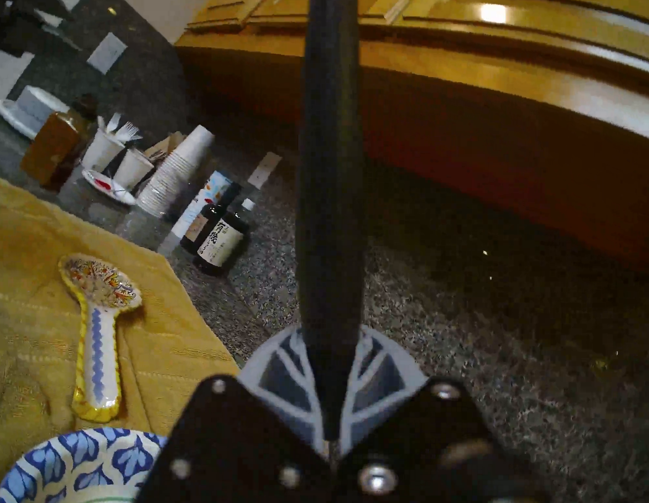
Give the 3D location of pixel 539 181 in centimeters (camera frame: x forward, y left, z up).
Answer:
(38.2, -28.1, 8.9)

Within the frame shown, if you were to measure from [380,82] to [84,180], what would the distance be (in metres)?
0.731

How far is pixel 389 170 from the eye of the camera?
2.211 feet

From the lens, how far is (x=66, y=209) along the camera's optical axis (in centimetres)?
51.0

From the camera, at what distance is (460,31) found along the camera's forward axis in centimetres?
32.5

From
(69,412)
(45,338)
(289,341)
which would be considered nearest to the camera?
(289,341)

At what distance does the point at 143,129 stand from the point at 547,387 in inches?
49.99

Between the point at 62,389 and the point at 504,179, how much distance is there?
0.557 m

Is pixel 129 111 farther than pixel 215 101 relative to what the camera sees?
No

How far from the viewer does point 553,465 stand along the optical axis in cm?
36.0

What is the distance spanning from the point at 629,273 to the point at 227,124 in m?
1.171

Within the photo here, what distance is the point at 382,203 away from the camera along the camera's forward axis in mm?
652

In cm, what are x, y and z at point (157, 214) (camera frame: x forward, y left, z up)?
(88.1, 47.8, 10.3)

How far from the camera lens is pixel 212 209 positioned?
82.0 cm

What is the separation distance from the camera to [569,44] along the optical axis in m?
0.248

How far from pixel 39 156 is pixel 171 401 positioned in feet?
1.700

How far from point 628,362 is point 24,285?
0.734m

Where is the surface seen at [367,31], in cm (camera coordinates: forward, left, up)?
(42.8, -6.3, 32.3)

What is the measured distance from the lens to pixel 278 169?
0.860 m

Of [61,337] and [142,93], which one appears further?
[142,93]

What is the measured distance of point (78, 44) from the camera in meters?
0.763

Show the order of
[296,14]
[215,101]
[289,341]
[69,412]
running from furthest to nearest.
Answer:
[215,101]
[296,14]
[69,412]
[289,341]

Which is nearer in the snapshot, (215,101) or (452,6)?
(452,6)
